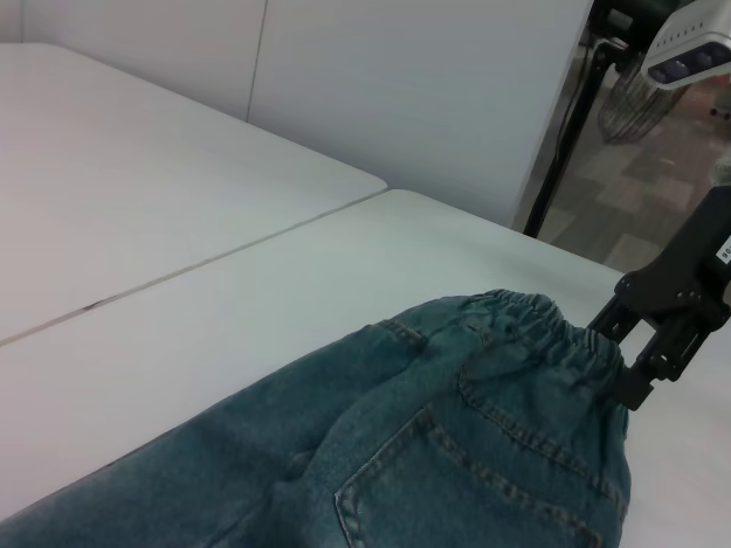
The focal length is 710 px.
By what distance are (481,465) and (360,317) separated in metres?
0.183

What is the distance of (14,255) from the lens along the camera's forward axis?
1.626ft

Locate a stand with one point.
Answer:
(572, 120)

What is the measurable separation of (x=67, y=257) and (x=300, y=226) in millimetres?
223

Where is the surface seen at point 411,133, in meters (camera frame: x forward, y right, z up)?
(0.880, 0.056, 0.173)

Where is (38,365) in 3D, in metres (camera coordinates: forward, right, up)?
(0.397, -0.181, -0.051)

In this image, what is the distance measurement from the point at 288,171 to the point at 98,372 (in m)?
0.442

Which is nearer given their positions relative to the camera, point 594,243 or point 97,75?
point 97,75

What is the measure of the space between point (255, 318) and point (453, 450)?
18.0 cm

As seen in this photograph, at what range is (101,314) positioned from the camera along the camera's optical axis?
45.6cm

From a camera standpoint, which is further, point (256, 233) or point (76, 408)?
point (256, 233)

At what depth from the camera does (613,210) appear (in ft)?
11.608

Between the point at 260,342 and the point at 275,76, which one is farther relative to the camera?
the point at 275,76

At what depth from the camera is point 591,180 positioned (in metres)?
3.936

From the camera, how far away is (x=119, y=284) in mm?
494

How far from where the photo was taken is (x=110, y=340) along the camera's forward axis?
0.434 m

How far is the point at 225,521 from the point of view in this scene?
31.8cm

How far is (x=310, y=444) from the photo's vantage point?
36.8 centimetres
